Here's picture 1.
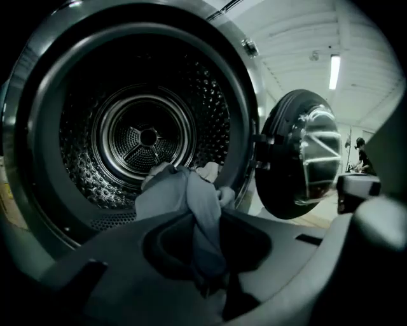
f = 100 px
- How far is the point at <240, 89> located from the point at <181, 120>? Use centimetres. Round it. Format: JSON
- {"answer_cm": 46}
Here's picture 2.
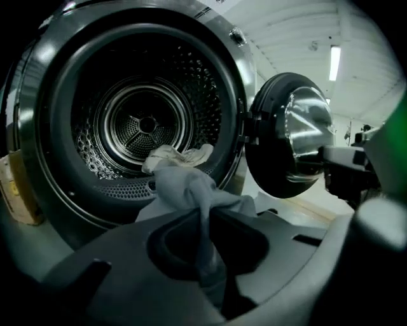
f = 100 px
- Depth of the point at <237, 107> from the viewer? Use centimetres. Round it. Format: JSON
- {"answer_cm": 24}
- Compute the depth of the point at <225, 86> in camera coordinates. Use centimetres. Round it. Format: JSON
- {"answer_cm": 21}
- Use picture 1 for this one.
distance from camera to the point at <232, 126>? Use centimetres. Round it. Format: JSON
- {"answer_cm": 24}
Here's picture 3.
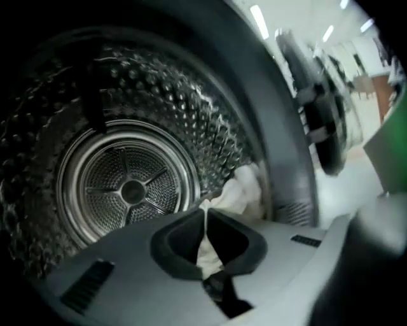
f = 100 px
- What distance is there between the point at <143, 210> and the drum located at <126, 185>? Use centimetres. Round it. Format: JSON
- {"answer_cm": 12}
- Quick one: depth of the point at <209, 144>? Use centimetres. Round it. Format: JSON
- {"answer_cm": 36}
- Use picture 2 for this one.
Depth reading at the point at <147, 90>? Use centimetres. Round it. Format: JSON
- {"answer_cm": 43}
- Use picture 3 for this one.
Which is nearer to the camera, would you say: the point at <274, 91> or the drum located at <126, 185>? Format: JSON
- {"answer": "point at <274, 91>"}
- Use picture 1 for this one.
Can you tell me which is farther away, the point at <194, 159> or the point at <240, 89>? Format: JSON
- {"answer": "point at <194, 159>"}
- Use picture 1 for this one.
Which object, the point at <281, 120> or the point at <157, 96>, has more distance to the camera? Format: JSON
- {"answer": "point at <157, 96>"}
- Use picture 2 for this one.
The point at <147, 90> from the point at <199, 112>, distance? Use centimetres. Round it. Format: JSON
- {"answer_cm": 34}
